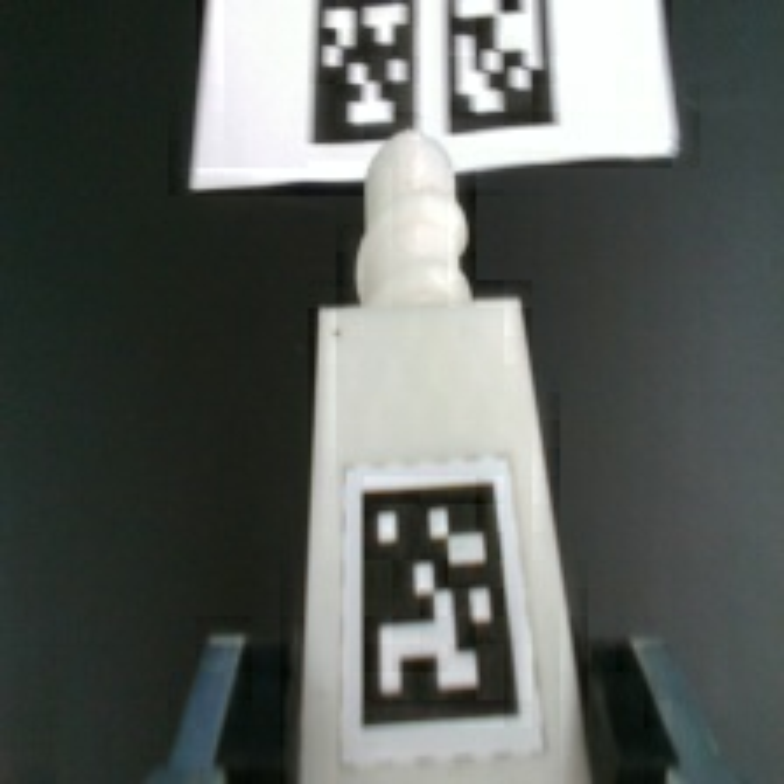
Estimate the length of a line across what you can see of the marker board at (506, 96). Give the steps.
Physical size ≈ 21.5 cm
Opposite edges: (197, 96), (673, 96)
Size in the image = 673 − 197 = 476 px
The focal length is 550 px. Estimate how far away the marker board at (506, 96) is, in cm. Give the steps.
Distance from the camera = focal length × physical size ÷ size in the image = 550 × 21.5 ÷ 476 = 24.8 cm
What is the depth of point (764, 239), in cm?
23.0
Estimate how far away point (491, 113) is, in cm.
24.8
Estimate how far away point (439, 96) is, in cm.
25.2
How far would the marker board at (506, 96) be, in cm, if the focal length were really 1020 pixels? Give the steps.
Distance from the camera = focal length × physical size ÷ size in the image = 1020 × 21.5 ÷ 476 = 46.1 cm
